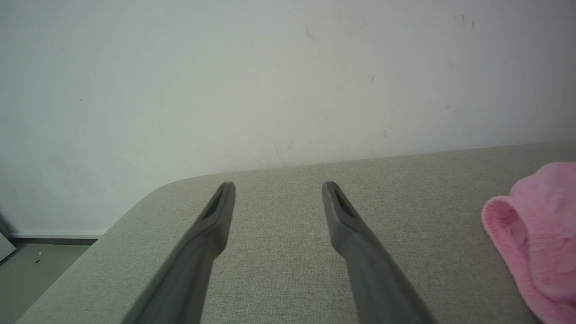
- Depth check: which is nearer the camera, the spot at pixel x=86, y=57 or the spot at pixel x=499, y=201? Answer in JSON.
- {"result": "spot at pixel x=499, y=201"}
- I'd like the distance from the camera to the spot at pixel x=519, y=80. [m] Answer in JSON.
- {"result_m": 0.419}
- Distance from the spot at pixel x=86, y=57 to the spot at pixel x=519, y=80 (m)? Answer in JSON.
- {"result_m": 0.958}
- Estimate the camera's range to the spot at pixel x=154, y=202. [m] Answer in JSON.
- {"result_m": 0.428}
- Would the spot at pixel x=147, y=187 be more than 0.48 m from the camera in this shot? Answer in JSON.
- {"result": true}
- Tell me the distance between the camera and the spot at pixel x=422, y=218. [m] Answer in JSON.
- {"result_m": 0.238}
